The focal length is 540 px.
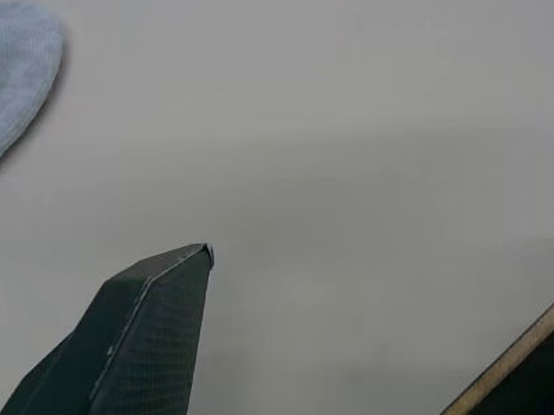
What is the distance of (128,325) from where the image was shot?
6.7cm

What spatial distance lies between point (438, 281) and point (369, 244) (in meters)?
0.02

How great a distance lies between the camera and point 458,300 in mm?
113

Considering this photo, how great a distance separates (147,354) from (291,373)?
0.05 m

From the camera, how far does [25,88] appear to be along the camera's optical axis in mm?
181

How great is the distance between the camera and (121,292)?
0.07 m

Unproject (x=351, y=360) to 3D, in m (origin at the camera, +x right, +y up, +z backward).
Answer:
(0.016, -0.033, -0.113)

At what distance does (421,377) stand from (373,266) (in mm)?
26

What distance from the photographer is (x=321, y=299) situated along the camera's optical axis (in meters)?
0.12

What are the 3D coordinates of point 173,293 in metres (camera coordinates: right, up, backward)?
(-0.015, -0.013, -0.082)

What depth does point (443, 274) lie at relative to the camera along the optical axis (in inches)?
4.58

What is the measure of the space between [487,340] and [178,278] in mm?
66

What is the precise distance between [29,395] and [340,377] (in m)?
0.07

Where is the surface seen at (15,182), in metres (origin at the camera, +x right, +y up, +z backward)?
(-0.076, 0.007, -0.166)

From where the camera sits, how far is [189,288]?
90 mm

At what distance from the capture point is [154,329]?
74 mm

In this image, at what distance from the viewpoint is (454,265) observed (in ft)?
0.38
